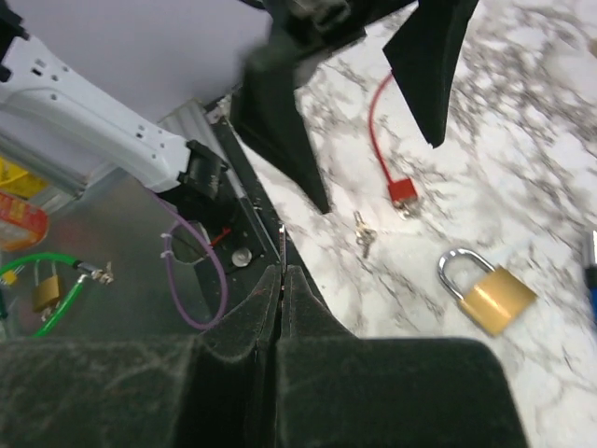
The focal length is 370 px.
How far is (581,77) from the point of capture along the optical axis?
0.48m

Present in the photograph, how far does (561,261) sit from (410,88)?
29.8cm

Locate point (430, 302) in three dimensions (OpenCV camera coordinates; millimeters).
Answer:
(154, 92, 436)

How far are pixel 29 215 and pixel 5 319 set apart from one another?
192mm

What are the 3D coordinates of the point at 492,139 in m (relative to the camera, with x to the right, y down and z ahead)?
(0.258, -0.117, 0.491)

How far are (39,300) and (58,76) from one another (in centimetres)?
46.0

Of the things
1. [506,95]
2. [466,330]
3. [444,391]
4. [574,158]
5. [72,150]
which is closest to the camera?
[444,391]

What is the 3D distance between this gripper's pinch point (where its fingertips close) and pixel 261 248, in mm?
398

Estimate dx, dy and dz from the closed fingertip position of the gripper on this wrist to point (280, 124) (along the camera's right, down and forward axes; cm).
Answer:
(-0.4, -6.9, 3.1)

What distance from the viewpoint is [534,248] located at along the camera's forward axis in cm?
42.1

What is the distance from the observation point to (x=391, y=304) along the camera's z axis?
0.45 m

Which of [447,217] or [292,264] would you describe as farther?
[292,264]

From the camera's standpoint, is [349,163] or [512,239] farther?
[349,163]

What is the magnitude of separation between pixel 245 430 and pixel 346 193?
1.590 feet

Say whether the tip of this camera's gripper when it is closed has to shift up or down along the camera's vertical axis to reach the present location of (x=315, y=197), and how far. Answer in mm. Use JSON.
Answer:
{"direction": "up", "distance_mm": 37}

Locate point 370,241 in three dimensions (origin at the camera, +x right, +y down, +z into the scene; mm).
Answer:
(93, 20, 491)

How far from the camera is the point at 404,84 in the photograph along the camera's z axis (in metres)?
0.26

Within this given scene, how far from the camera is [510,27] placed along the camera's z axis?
1.812 feet

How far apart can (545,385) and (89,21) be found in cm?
76.3

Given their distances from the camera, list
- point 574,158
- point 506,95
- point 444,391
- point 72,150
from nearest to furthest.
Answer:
point 444,391 → point 574,158 → point 506,95 → point 72,150

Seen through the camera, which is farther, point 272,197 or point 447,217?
point 272,197

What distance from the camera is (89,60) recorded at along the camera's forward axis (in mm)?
590

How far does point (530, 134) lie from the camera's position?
476 mm

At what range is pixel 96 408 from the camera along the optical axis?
3.0 cm

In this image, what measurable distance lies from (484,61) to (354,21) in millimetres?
453

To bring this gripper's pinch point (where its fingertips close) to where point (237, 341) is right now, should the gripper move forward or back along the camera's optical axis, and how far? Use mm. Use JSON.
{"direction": "back", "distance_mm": 72}

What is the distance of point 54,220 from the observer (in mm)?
722
